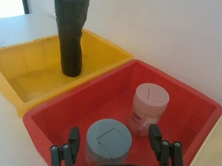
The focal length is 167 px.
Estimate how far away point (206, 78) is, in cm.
33.1
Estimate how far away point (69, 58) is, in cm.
36.1
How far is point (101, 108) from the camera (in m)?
0.316
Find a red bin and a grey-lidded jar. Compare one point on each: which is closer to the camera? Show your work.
Red bin: at (56, 108), depth ≈ 23.5 cm
Grey-lidded jar: at (108, 141), depth ≈ 17.7 cm
Comparison: 17.7 < 23.5
Closer: grey-lidded jar
